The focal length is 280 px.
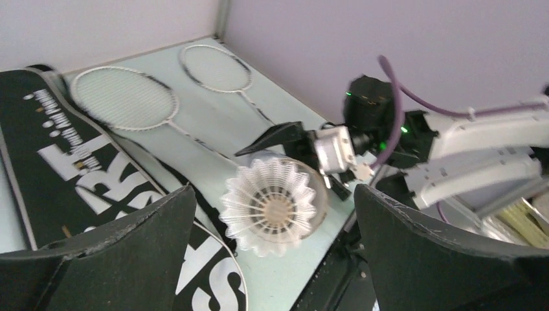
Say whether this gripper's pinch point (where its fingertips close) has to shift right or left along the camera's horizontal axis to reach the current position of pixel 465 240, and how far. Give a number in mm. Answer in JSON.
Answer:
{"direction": "right", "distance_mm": 54}

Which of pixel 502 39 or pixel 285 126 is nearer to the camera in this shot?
pixel 285 126

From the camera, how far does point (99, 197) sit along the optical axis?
1.565ft

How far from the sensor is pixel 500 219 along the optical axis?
2.637ft

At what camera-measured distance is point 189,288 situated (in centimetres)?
42.8

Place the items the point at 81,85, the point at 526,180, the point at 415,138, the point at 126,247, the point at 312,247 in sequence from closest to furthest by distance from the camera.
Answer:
the point at 126,247
the point at 415,138
the point at 312,247
the point at 81,85
the point at 526,180

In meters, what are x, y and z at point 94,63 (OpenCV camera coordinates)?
(-0.467, -0.238, 0.706)

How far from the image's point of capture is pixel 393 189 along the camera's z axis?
1.766 ft

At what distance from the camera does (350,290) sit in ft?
1.713

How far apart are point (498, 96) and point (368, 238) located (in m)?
0.722

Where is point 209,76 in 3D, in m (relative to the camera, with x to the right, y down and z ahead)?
(-0.194, -0.230, 0.805)

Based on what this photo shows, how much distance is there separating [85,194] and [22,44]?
1.185ft

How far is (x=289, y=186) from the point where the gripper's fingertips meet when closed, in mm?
61

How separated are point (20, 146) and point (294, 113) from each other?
618 millimetres

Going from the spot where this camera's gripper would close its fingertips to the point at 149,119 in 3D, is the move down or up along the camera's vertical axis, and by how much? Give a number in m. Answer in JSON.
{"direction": "up", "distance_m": 0.101}

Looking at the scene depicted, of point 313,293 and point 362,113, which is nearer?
point 362,113

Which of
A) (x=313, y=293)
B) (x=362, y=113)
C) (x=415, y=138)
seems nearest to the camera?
(x=362, y=113)

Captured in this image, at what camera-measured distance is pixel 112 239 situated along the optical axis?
0.251 ft

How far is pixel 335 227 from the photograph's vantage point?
2.002ft

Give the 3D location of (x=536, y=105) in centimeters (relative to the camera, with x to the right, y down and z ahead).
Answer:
(37.1, -7.2, 39.4)

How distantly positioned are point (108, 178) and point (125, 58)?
42.2 cm

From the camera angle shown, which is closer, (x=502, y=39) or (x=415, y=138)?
(x=415, y=138)

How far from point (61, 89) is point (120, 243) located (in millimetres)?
678

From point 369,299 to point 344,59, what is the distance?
0.617 meters

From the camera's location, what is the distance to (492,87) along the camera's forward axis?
2.089 feet

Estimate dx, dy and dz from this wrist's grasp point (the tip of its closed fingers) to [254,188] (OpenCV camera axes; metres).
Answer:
(-0.014, 0.007, 0.063)

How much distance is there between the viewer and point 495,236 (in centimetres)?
75.7
